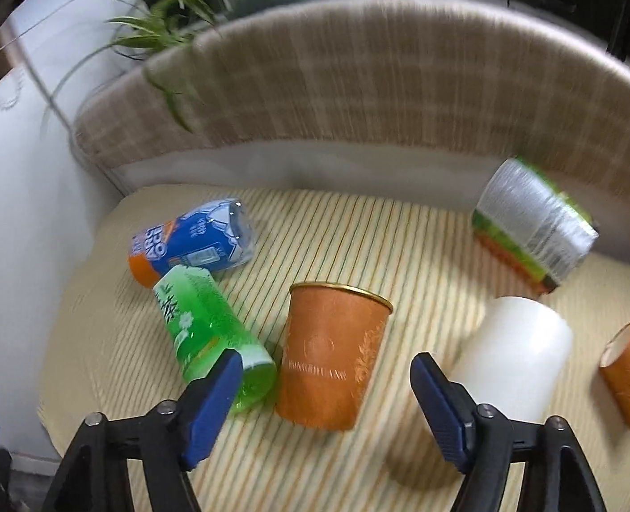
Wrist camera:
Query: Distance from the point at x=188, y=155 to the point at x=220, y=116, in cm?
Result: 10.5 centimeters
Query: Can you tell how much farther the camera is from the point at x=201, y=161 than from the point at x=361, y=158, in cm?
Result: 7.4 centimeters
Query: Give the depth of the point at x=188, y=155 relative to the camera. [cm]
Result: 33.8 centimeters
Query: Taking 20 centimeters as the threshold, is the point at x=220, y=116 beyond it from the camera? True or false?
Result: true
Query: closest to cam between the point at x=127, y=245 and the point at x=468, y=180?
Result: the point at x=468, y=180
Query: Let me know whether the point at x=215, y=222 is farther from the camera than 39 centimeters. True or false?
Result: false
